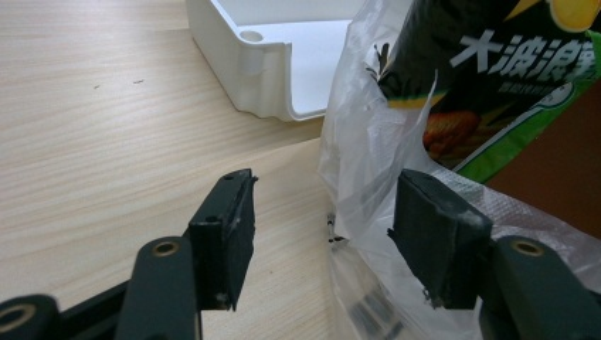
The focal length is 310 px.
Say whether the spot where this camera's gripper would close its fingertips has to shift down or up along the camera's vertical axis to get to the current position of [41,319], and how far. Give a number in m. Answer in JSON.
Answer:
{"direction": "down", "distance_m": 0.018}

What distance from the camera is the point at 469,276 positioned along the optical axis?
0.226 ft

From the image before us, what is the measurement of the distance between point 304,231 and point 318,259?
22mm

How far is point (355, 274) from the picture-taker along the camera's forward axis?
0.194 m

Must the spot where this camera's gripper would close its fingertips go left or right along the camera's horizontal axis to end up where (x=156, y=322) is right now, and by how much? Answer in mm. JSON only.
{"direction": "left", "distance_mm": 33}

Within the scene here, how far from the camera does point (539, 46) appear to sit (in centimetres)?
14.0

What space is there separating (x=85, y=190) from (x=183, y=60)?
0.167 meters

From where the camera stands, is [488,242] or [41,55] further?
[41,55]

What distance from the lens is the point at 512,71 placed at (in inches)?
5.87

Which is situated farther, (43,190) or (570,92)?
(43,190)

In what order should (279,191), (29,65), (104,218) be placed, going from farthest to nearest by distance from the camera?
(29,65)
(279,191)
(104,218)

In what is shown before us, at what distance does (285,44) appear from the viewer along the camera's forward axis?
8.20 inches

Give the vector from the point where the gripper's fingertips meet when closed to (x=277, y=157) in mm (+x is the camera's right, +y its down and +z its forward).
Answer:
(-28, -17, 134)

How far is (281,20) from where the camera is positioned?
1.306 ft

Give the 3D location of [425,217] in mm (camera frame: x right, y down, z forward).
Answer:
(32, 12, 77)

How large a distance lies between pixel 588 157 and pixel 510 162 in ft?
0.098

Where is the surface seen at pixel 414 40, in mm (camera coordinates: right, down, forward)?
(58, -67, 156)

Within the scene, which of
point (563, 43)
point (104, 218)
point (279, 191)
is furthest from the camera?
point (279, 191)

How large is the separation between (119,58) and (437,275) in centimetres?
32.6

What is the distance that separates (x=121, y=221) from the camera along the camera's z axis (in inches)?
7.44

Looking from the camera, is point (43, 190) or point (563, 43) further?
point (43, 190)

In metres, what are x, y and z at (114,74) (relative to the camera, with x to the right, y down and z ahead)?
(-0.167, -0.086, 0.274)

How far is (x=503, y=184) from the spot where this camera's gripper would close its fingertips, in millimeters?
89

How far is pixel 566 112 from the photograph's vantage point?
120 millimetres

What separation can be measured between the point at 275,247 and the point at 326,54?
26.2cm

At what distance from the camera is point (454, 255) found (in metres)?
0.067

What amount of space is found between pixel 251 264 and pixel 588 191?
0.537ft
